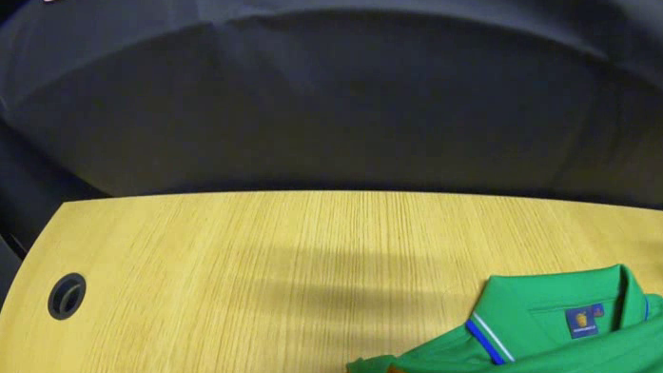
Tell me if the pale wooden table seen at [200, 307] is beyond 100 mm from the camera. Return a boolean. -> true
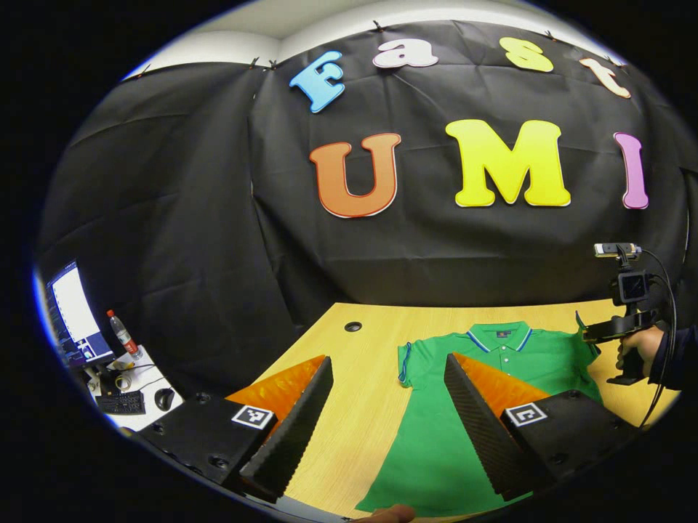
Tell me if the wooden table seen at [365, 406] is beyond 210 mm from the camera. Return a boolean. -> true
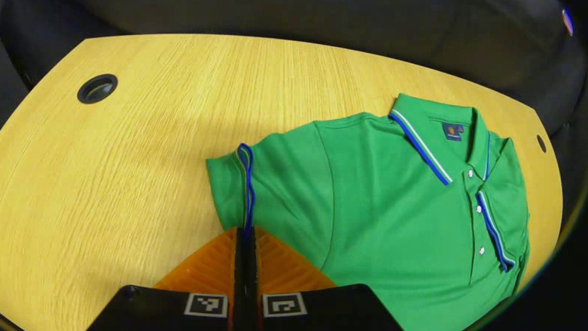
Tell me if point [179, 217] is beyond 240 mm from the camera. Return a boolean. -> false
